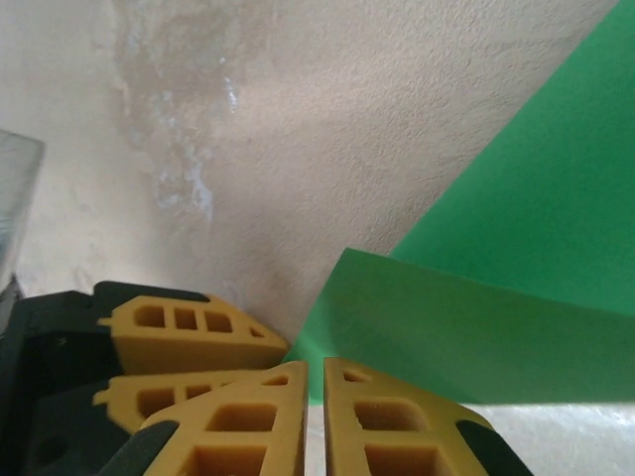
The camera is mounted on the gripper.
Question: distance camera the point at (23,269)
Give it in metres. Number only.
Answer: 0.327

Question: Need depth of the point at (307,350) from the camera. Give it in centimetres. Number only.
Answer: 14.0

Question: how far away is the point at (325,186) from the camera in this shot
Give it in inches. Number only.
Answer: 4.8

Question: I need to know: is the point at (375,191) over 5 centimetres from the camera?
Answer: Yes

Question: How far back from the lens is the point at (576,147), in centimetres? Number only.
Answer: 7.6

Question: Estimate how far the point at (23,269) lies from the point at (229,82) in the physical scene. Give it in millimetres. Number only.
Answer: 300

